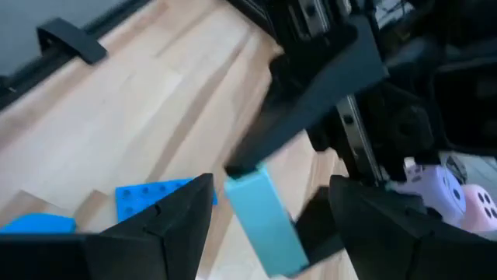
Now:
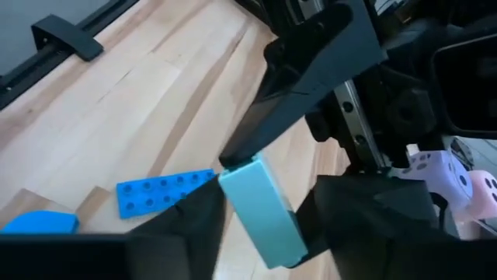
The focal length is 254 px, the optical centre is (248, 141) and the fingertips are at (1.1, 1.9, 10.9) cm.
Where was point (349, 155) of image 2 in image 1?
[347, 166]
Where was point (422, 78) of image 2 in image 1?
[423, 96]
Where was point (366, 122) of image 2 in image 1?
[365, 135]
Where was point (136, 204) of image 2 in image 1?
[134, 208]
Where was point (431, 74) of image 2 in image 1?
[430, 93]
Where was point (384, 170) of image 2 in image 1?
[382, 183]
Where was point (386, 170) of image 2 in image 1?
[383, 183]
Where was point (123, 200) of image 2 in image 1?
[122, 204]
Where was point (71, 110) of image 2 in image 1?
[73, 112]
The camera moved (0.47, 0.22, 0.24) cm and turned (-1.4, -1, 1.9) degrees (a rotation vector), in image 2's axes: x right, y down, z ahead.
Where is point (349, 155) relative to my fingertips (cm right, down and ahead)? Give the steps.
Match in image 1: (347, 166)
Lens distortion: small
With the camera's turn undone = (347, 166) rotated by (1.4, 1, -1.9) degrees = (353, 157)
Shift in x = 353 - 349 = 4 px, too small to triangulate
Depth by eye ≈ 15.9 cm
Right of the camera = (x - centre x) · depth / focal length = (349 - 248) · 15.9 / 254 = 6.3 cm
Down from the camera = (y - centre y) · depth / focal length = (155 - 141) · 15.9 / 254 = 0.9 cm
Offset = (right, down, depth) - fingertips = (6.3, 0.9, 15.9) - (1.1, 1.9, 10.9) = (5.2, -1.0, 5.0) cm
Would closing now pinch that exact spot? no
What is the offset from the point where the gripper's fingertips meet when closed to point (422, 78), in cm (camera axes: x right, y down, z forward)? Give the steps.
Match in image 1: (423, 96)
Lens distortion: small
With the camera's turn undone = (423, 96) rotated by (1.4, 1, -1.9) degrees = (429, 83)
Shift in x = 429 - 422 = 7 px, too small to triangulate
Depth by eye ≈ 12.3 cm
Right of the camera ≈ 8.6 cm
Down from the camera ≈ -3.1 cm
Offset = (right, down, depth) - fingertips = (8.6, -3.1, 12.3) - (1.1, 1.9, 10.9) = (7.5, -5.0, 1.4) cm
Would closing now pinch that exact spot? no
